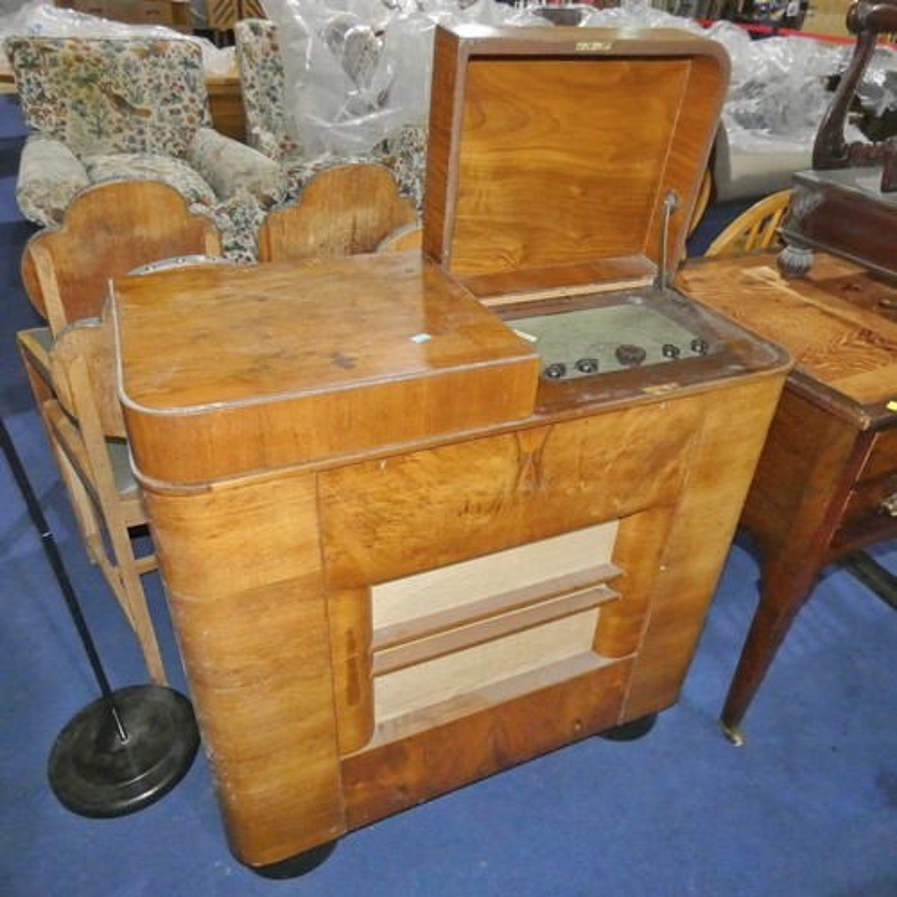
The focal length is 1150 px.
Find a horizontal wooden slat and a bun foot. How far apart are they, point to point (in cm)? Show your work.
Horizontal wooden slat: at (492, 605), depth ≈ 153.3 cm
Bun foot: at (296, 863), depth ≈ 163.2 cm
Difference in the image plane ≈ 47.0 cm
Depth difference = 163.2 − 153.3 = 9.9 cm
Distance = √(difference in the image plane² + depth difference²) = √(47.0² + 9.9²) = 48.0 cm
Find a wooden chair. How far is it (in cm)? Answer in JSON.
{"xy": [72, 300], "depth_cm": 200.5}
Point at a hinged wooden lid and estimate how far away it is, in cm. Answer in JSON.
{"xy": [564, 151], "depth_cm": 152.2}
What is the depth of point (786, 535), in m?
1.67
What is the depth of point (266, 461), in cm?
124.8
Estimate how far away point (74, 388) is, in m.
1.60
